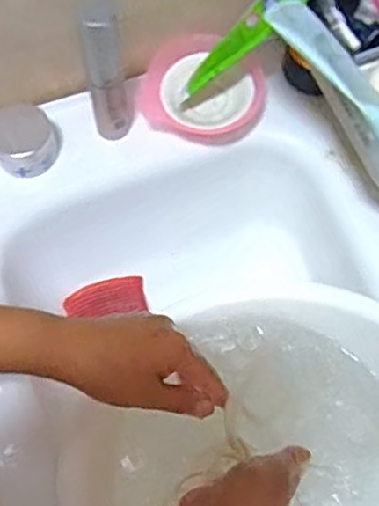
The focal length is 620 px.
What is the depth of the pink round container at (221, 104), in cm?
61.6
